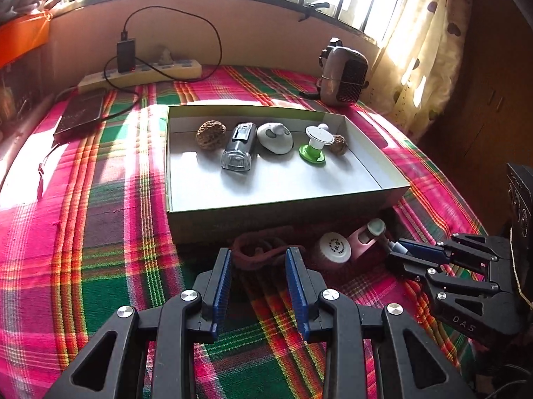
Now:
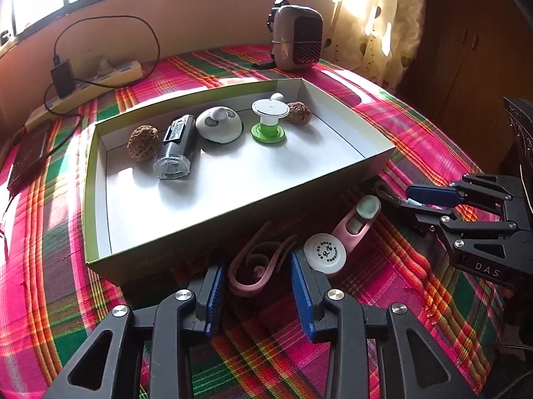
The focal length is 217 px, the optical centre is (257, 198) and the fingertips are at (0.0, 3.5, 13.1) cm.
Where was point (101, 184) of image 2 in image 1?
[169, 158]
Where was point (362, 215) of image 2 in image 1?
[371, 231]
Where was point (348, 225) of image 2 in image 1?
[359, 236]
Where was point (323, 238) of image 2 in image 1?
[335, 236]
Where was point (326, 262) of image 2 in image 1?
[336, 254]
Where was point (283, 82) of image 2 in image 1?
[329, 115]
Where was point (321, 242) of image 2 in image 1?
[333, 238]
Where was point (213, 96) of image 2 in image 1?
[271, 113]
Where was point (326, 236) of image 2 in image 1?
[338, 235]
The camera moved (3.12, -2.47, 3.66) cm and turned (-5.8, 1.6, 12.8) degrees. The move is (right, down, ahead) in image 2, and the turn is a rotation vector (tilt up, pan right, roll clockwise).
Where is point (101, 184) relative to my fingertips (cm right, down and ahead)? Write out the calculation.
Match in image 1: (169, 158)
Lens distortion: too large to triangulate
Estimated depth ≈ 14.2 cm
Right of the camera ≈ -12.7 cm
Down from the camera ≈ -1.1 cm
From the fingertips = (right, down, depth) - fingertips = (-12.7, -1.1, 14.2) - (0.0, 3.5, 13.1) = (-12.7, -4.6, 1.1) cm
Between the fingers? no
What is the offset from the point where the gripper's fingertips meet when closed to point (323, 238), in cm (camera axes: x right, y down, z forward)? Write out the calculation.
Match in image 1: (335, 236)
Lens distortion: small
Without the rotation = (335, 236) rotated by (5.8, -1.6, -12.8) degrees = (332, 196)
Shift in y = 196 - 238 = -42 px
Pixels from centre = 196 - 198 = -2 px
Depth = (focal length · move down - pixels from centre · move ahead) / shift = (217 · (-2.47) - (-2) · 3.66) / (-42) = (-535.99 - (-7.32)) / (-42) = -528.67 / (-42) = 12.6 cm
Right of the camera ≈ 4.0 cm
Down from the camera ≈ 2.4 cm
From the fingertips = (right, down, depth) - fingertips = (4.0, 2.4, 12.6) - (0.0, 3.5, 13.1) = (4.0, -1.1, -0.5) cm
Between the fingers? maybe
